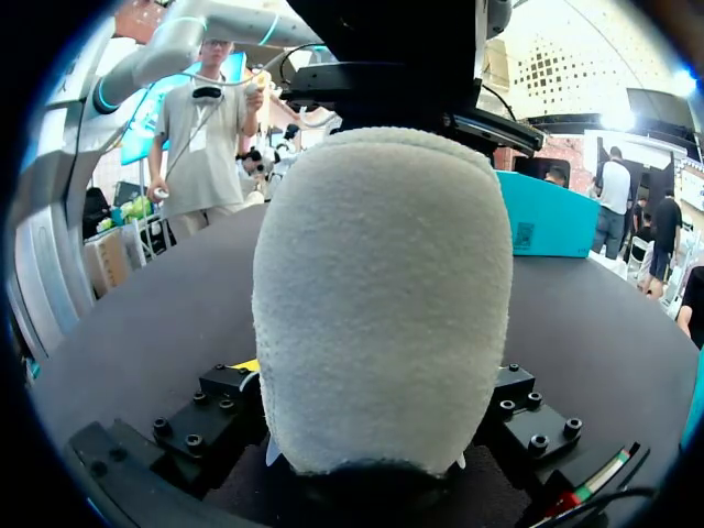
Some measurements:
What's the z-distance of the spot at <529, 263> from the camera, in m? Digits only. 0.316
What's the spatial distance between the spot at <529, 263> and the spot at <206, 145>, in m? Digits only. 1.118
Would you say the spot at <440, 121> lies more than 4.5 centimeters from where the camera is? yes
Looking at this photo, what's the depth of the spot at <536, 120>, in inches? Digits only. 147.0
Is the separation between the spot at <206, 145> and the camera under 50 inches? yes
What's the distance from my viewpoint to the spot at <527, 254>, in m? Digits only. 0.346
